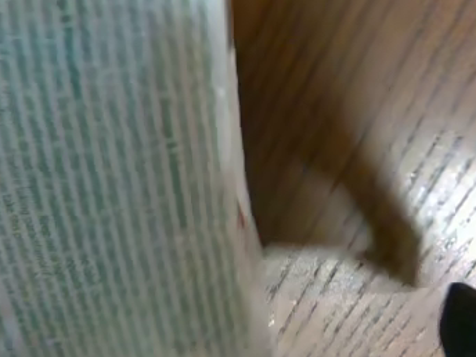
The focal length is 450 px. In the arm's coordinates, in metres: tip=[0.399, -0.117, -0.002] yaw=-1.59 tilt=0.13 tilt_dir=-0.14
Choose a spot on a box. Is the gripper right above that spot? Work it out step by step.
Box: pixel (80, 155)
Where the gripper would land: (228, 290)
Error right in the image ≈ -0.024 m
Error up in the image ≈ 0.040 m
Image right, in the arm's axes = (cos(yaw), sin(yaw)) = (cos(-1.59), sin(-1.59)) = (-0.019, -1.000)
Image up, in the arm's axes = (-sin(yaw), cos(yaw)) = (1.000, -0.019)
Move = error right × image right + error up × image up = -0.024 × (-0.019, -1.000) + 0.040 × (1.000, -0.019) = (0.040, 0.023) m
Goal = tip + move = (0.399, -0.117) + (0.040, 0.023) = (0.439, -0.094) m
Length of the move = √(0.040² + 0.023²) = 0.046 m
Lined up (within 0.02 m)? 0.046 ≥ 0.02, so no
